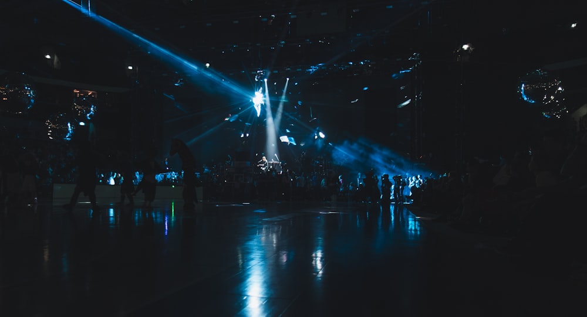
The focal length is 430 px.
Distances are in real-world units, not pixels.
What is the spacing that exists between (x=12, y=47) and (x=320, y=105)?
1432 centimetres

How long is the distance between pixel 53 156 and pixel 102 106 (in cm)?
471

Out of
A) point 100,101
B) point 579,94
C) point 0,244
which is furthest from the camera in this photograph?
point 100,101

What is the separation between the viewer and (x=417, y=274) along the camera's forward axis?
10.3 ft

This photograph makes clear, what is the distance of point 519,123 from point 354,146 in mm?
7945

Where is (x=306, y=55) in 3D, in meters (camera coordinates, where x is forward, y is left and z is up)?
(17.44, -0.51, 4.17)

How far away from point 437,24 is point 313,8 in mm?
4130

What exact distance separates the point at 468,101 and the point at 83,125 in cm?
1952

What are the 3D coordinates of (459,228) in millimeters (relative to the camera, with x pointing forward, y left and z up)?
(6242, -2421, -1025)

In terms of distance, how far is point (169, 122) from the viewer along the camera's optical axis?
2503cm

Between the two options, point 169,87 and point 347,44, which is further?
point 169,87

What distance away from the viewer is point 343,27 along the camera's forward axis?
46.1 ft

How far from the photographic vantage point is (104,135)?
940 inches

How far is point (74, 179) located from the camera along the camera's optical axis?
789 inches

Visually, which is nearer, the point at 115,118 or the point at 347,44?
the point at 347,44

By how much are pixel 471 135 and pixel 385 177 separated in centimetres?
380

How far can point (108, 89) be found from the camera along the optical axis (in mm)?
23703

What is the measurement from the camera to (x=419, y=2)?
13148 millimetres

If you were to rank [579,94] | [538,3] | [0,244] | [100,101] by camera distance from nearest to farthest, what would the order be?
[0,244] < [538,3] < [579,94] < [100,101]

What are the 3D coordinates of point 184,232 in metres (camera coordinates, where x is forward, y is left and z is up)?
(5.55, 1.41, -0.96)

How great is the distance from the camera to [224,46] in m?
16.7

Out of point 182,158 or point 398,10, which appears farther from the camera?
point 398,10

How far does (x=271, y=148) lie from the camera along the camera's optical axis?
24.0 metres
